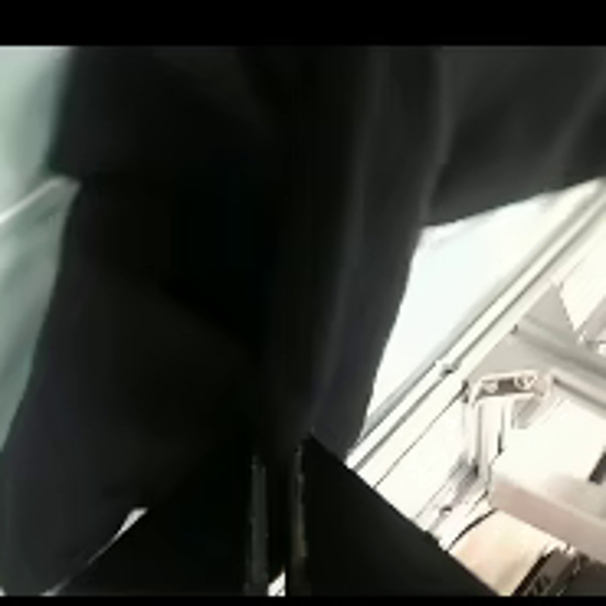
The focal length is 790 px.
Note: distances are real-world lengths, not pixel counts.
straight-line distance point (506,378) to point (40,129) ... 0.291 m
shallower of point (450,506) and point (40,129) ... point (40,129)
real distance point (515,303) to point (558,329) ... 0.024 m
